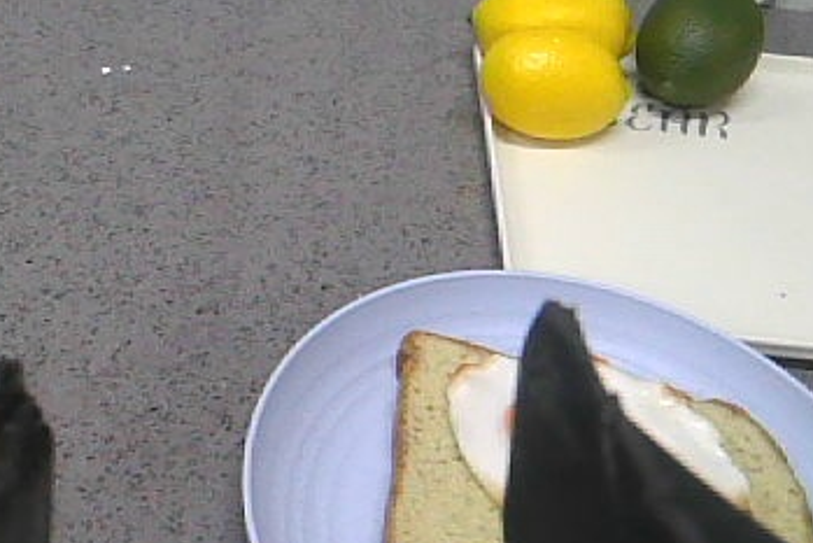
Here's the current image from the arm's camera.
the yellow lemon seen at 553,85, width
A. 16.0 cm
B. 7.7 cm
B. 7.7 cm
